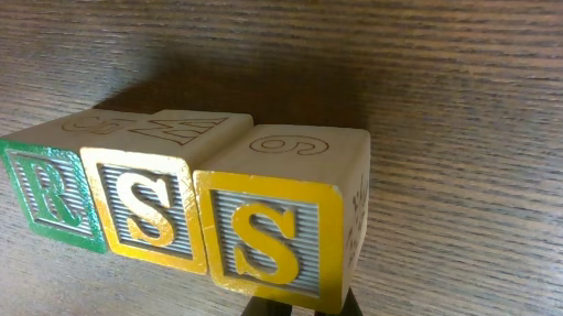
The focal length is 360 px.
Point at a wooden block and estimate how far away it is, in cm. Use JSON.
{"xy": [283, 183], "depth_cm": 6.5}
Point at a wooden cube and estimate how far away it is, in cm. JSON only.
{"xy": [38, 150], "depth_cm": 8.7}
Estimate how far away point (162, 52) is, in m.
0.099
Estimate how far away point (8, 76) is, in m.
0.126
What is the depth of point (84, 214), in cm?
9.1
